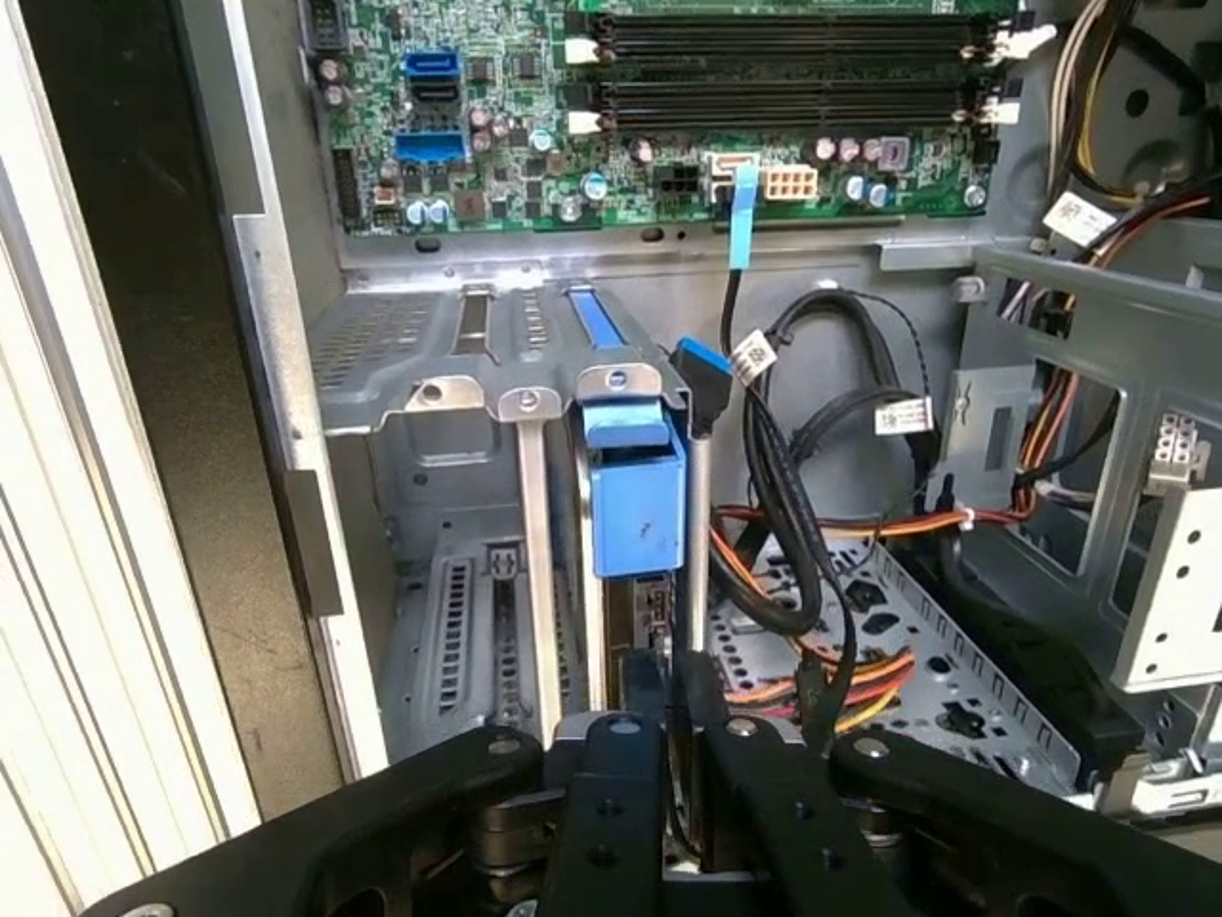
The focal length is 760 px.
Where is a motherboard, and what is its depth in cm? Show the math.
Location: (478, 115)
Endpoints: (321, 118), (1003, 118)
Size in the image = 1003 - 321 = 682 px
True size ~ 23.6 cm
Distance = focal length * true size / size in the image = 760 * 23.6 / 682 = 26.3 cm
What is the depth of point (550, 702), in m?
0.185
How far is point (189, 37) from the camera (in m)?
0.109
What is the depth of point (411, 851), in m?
0.097
